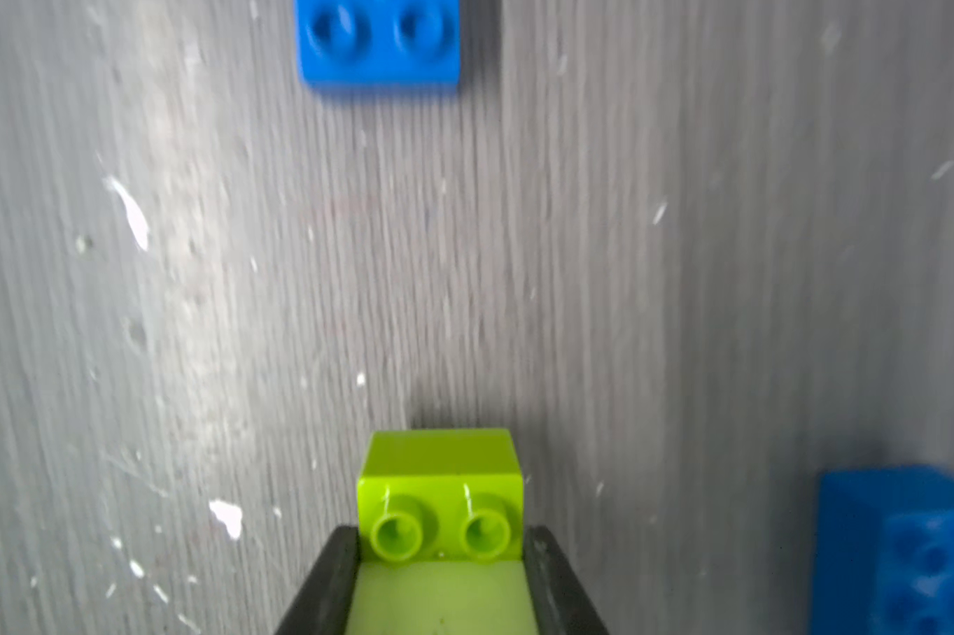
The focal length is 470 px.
[request] More than 2cm wide: is that true of the lime green brick located at <443, 483>?
[reply] Yes
[request] How far back from the lens is the lime green brick located at <443, 483>?
[reply] 8.8cm
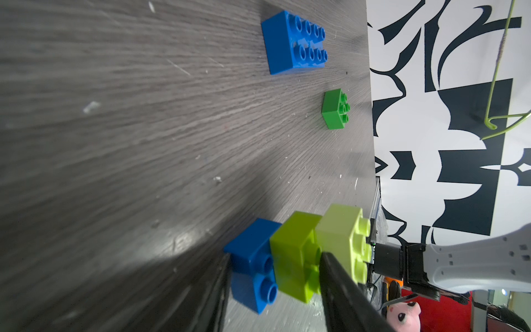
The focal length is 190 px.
[request] How far back from the lens is the small blue brick located at <253, 284>?
[reply] 8.1cm
